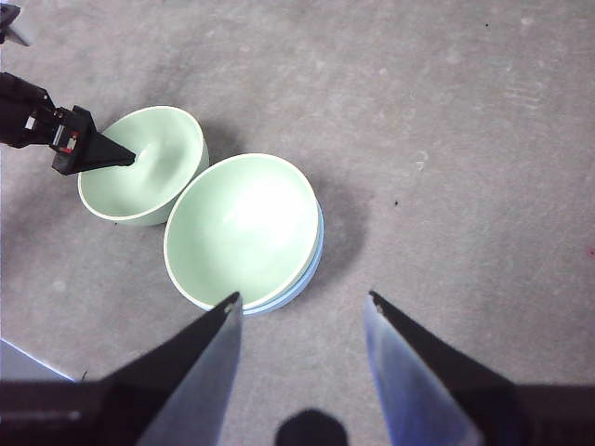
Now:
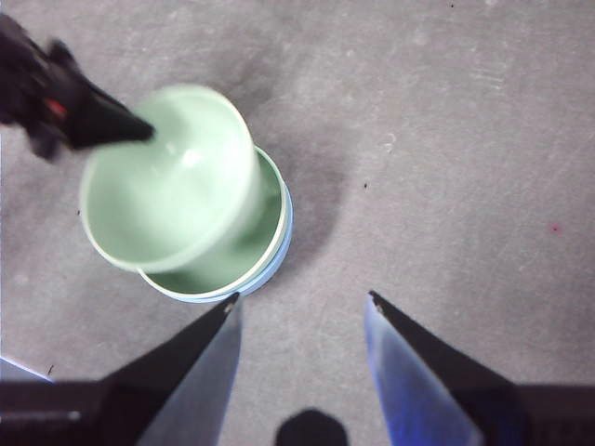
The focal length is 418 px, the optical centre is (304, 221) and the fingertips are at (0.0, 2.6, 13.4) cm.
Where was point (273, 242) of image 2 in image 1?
[304, 257]
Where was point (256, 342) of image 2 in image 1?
[284, 357]
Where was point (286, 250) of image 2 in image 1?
[316, 266]
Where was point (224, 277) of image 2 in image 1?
[257, 291]
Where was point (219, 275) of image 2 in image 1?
[253, 289]
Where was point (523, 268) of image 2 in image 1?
[559, 292]
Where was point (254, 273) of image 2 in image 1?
[285, 288]
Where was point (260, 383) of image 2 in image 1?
[288, 398]
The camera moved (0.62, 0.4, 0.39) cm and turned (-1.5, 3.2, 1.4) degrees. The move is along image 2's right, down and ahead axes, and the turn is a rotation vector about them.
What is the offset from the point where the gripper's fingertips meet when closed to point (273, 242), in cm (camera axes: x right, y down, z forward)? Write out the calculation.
Same point in image 1: (304, 257)
Lens distortion: small
Corrected for the turn = (304, 257) rotated by (1.5, -3.2, -1.4) degrees = (281, 246)
Parallax in x = 281 - 273 = 8 px, too small to triangulate
Depth ≈ 30.4 cm
Right of the camera = (x - centre x) · depth / focal length = (273 - 304) · 30.4 / 418 = -2.3 cm
Down from the camera = (y - centre y) · depth / focal length = (242 - 221) · 30.4 / 418 = 1.5 cm
Offset = (right, down, depth) - fingertips = (-2.3, 1.5, 30.4) - (0.0, 2.6, 13.4) = (-2.3, -1.1, 17.0) cm
If I closed now, would that point be between the fingertips? no
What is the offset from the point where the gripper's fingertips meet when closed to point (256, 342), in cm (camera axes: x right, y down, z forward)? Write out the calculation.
Same point in image 1: (284, 357)
Lens distortion: small
Corrected for the turn = (284, 357) rotated by (1.5, -3.2, -1.4) degrees = (264, 346)
Parallax in x = 264 - 256 = 8 px, too small to triangulate
Depth ≈ 34.9 cm
Right of the camera = (x - centre x) · depth / focal length = (256 - 304) · 34.9 / 418 = -4.0 cm
Down from the camera = (y - centre y) · depth / focal length = (342 - 221) · 34.9 / 418 = 10.1 cm
Offset = (right, down, depth) - fingertips = (-4.0, 10.1, 34.9) - (0.0, 2.6, 13.4) = (-4.0, 7.5, 21.5) cm
If I closed now, would that point be between the fingertips? no
